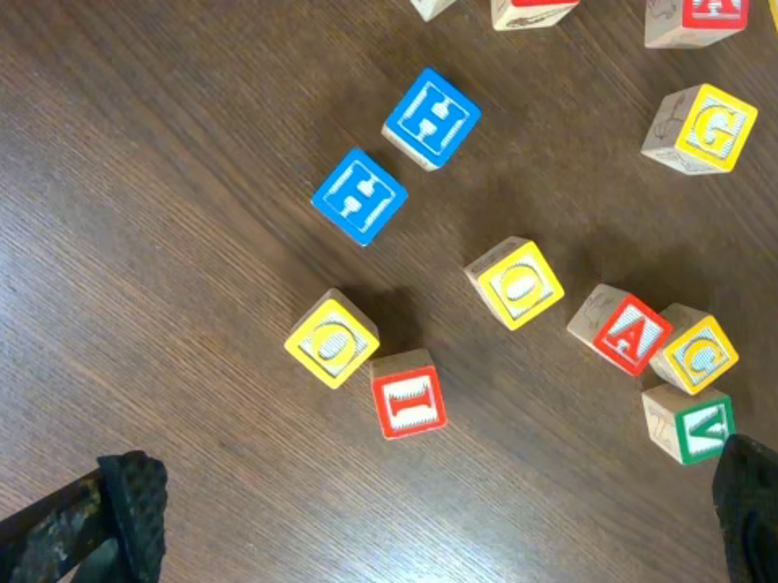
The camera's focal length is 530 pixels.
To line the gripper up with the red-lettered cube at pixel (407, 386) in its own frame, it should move 0.3 inches to the left and 2.7 inches down.
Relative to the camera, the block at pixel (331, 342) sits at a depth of 9.0 inches.
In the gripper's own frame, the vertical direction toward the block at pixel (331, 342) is down.
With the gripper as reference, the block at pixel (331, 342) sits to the left.
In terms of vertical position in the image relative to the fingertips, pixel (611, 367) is further up.
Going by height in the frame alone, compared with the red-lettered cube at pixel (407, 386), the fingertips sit lower.
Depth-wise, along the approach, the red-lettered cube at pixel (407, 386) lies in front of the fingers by 4.8 inches.
